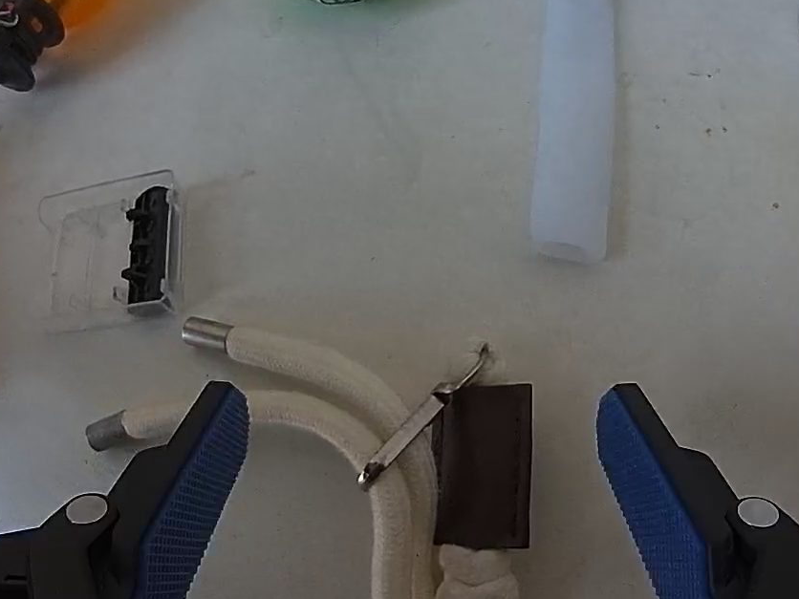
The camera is 15 cm above the work surface.
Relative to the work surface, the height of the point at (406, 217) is 0 cm.
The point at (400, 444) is 2 cm above the work surface.
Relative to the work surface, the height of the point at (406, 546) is 2 cm.
